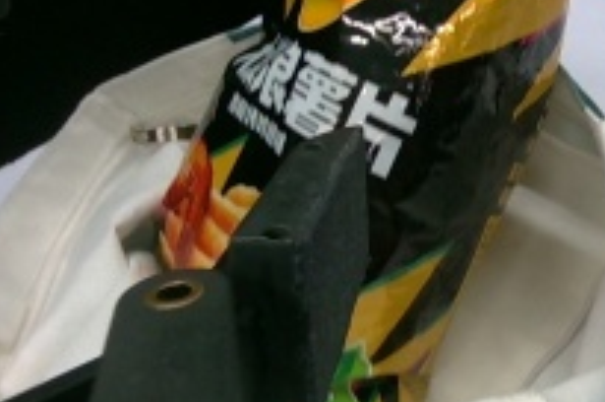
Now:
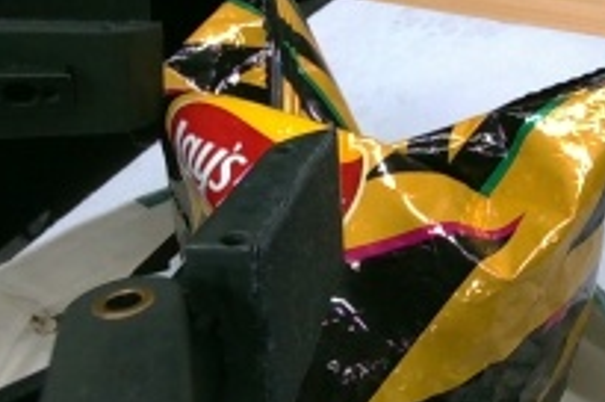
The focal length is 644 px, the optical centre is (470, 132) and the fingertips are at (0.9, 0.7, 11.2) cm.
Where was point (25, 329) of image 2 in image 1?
[125, 136]
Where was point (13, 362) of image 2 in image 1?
[113, 161]
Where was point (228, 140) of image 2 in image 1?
out of view
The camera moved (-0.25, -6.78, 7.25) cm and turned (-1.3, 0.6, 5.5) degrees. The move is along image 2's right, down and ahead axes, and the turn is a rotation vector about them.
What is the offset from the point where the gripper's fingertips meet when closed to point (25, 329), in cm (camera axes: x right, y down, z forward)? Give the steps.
Match in image 1: (125, 136)
Lens distortion: small
Corrected for the turn = (125, 136) rotated by (1.3, -0.6, -5.5) degrees = (118, 155)
Disparity in y = 155 - 329 = -174 px
Pixels from centre = 155 - 132 = 23 px
Depth = (focal length * move down - pixels from centre * move ahead) / disparity = (644 * (-6.78) - 23 * 7.25) / (-174) = (-4366.32 - 166.75) / (-174) = -4533.07 / (-174) = 26.1 cm
Right of the camera: about -18.3 cm
Down from the camera: about 8.1 cm
Offset = (right, down, depth) - fingertips = (-18.3, 8.1, 26.1) - (0.9, 0.7, 11.2) = (-19.2, 7.4, 14.9) cm
If I closed now, would that point be between the fingertips? no
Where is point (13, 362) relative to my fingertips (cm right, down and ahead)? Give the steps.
Match in image 1: (113, 161)
Lens distortion: small
Corrected for the turn = (113, 161) rotated by (1.3, -0.6, -5.5) degrees = (108, 181)
Disparity in y = 181 - 362 = -181 px
Pixels from centre = 181 - 132 = 49 px
Depth = (focal length * move down - pixels from centre * move ahead) / disparity = (644 * (-6.78) - 49 * 7.25) / (-181) = (-4366.32 - 355.25) / (-181) = -4721.57 / (-181) = 26.1 cm
Right of the camera: about -18.8 cm
Down from the camera: about 9.4 cm
Offset = (right, down, depth) - fingertips = (-18.8, 9.4, 26.1) - (0.9, 0.7, 11.2) = (-19.7, 8.7, 14.9) cm
If I closed now, would that point be between the fingertips? no
